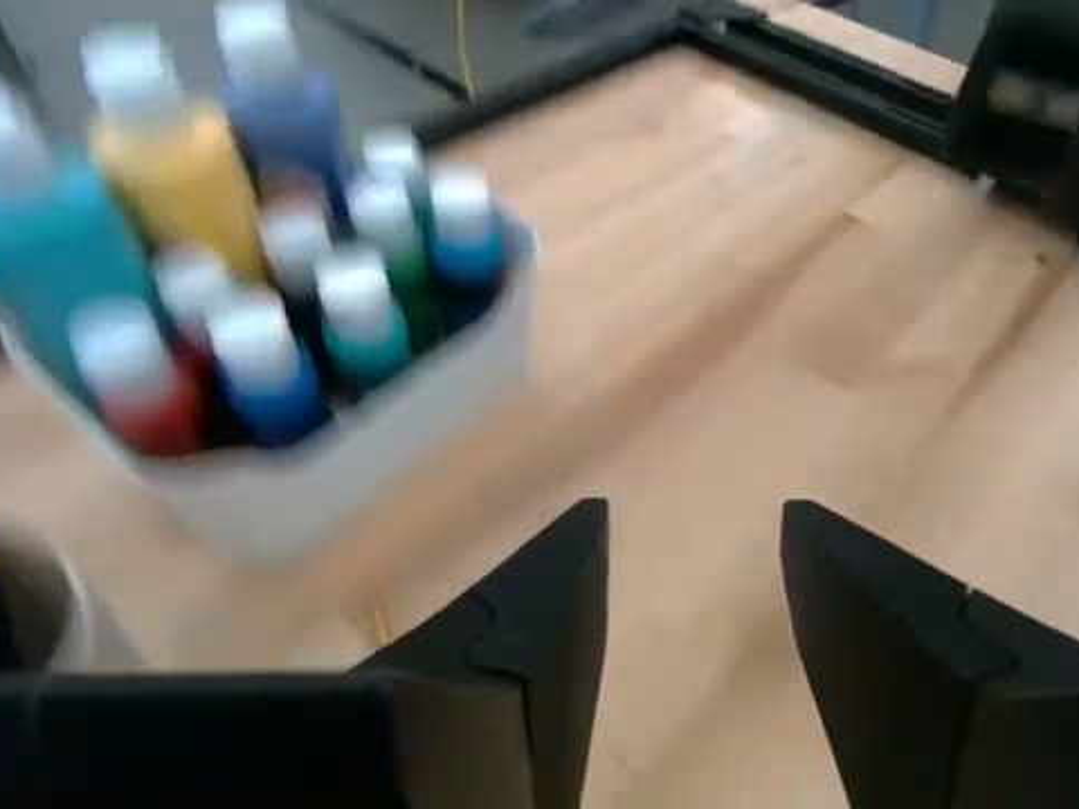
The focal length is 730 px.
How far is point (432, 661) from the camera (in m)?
0.061
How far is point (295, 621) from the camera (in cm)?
30.2
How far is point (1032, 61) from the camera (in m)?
0.214
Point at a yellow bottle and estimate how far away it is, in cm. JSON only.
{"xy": [165, 149], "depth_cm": 26.8}
